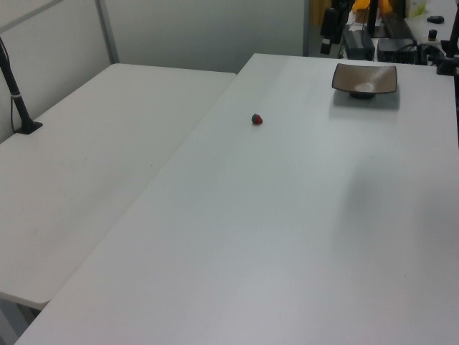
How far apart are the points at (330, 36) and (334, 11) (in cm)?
5.1
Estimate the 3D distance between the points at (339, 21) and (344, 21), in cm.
6.2
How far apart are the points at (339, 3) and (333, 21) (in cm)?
4.6
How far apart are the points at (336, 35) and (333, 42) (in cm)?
1.7
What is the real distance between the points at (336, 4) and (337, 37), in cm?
12.4
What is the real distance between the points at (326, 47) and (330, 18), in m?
0.068
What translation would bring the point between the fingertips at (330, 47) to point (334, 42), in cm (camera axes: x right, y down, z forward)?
1.8, -2.2, 3.3
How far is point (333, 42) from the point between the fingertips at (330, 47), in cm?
4.4
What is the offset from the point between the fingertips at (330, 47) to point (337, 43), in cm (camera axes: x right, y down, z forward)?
2.5, -1.9, 3.0
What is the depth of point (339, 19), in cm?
98.1
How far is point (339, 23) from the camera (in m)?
0.979
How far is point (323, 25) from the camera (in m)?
0.962
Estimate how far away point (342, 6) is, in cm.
98.0
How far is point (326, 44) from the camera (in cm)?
99.5
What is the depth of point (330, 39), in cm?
99.3
